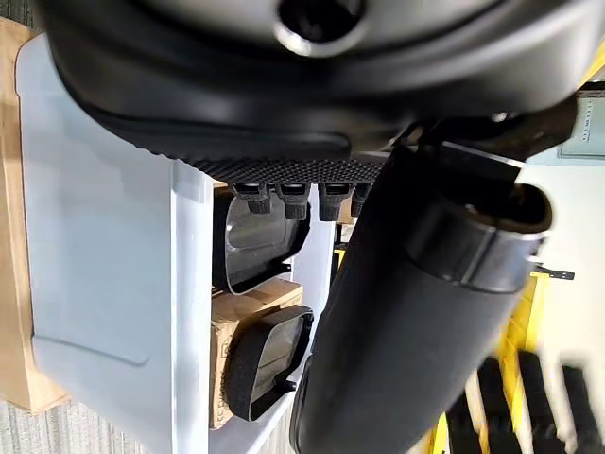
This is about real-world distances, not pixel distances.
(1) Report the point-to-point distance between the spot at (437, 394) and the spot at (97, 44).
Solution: 10.5 centimetres
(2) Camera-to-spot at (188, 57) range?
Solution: 5.0 centimetres
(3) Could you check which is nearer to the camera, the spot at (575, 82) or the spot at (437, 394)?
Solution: the spot at (575, 82)
